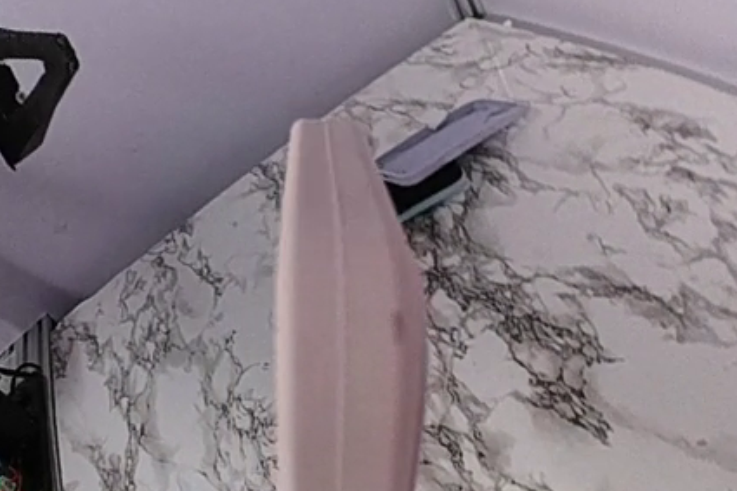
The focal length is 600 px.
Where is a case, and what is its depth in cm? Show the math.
Position in the image: (345, 396)
Edges: (280, 386), (423, 386)
Span in pixels = 423 − 280 = 143 px
Real span ≈ 1.3 cm
Depth = focal length × real span / span in pixels = 600 × 1.3 / 143 = 5.5 cm
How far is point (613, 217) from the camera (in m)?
0.41
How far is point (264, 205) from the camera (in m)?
0.66
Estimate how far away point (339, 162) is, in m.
0.06
